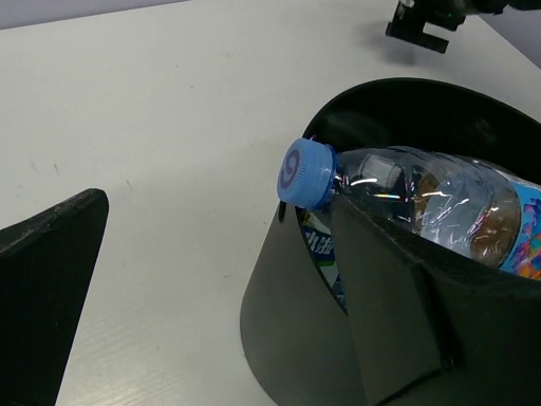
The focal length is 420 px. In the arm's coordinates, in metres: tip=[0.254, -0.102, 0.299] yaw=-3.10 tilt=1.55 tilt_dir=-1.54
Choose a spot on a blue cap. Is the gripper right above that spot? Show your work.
Blue cap: at (310, 163)
Spot straight below the gripper: (183, 367)
Offset right in the image ≈ 0.040 m
Offset up in the image ≈ 0.027 m
Image right, in the arm's axes = (cos(yaw), sin(yaw)) = (cos(-3.10), sin(-3.10)) = (-0.999, -0.042)
Image up, in the arm's axes = (-sin(yaw), cos(yaw)) = (0.042, -0.999)
Move = offset right × image right + offset up × image up = 0.040 × (-0.999, -0.042) + 0.027 × (0.042, -0.999) = (-0.039, -0.029) m
New position = tip + move = (0.254, -0.102) + (-0.039, -0.029) = (0.215, -0.131) m
Distance to move = √((-0.039)² + (-0.029)²) = 0.049 m
Lined up (within 0.02 m)? 0.049 ≥ 0.02, so no
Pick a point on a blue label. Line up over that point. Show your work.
Blue label: at (540, 257)
Spot straight below the gripper: (183, 367)
Offset right in the image ≈ 0.148 m
Offset up in the image ≈ -0.001 m
Image right, in the arm's axes = (cos(yaw), sin(yaw)) = (cos(-3.10), sin(-3.10)) = (-0.999, -0.042)
Image up, in the arm's axes = (-sin(yaw), cos(yaw)) = (0.042, -0.999)
Move = offset right × image right + offset up × image up = 0.148 × (-0.999, -0.042) + (-0.001) × (0.042, -0.999) = (-0.148, -0.005) m
New position = tip + move = (0.254, -0.102) + (-0.148, -0.005) = (0.106, -0.107) m
Distance to move = √((-0.148)² + (-0.005)²) = 0.148 m
Lined up to begin with (within 0.02 m)? 0.148 ≥ 0.02, so no
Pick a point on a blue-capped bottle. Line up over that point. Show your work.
Blue-capped bottle: at (509, 223)
Spot straight below the gripper: (183, 367)
Offset right in the image ≈ 0.133 m
Offset up in the image ≈ 0.010 m
Image right, in the arm's axes = (cos(yaw), sin(yaw)) = (cos(-3.10), sin(-3.10)) = (-0.999, -0.042)
Image up, in the arm's axes = (-sin(yaw), cos(yaw)) = (0.042, -0.999)
Move = offset right × image right + offset up × image up = 0.133 × (-0.999, -0.042) + 0.010 × (0.042, -0.999) = (-0.132, -0.016) m
New position = tip + move = (0.254, -0.102) + (-0.132, -0.016) = (0.122, -0.118) m
Distance to move = √((-0.132)² + (-0.016)²) = 0.133 m
Lined up to begin with (within 0.02 m)? 0.133 ≥ 0.02, so no
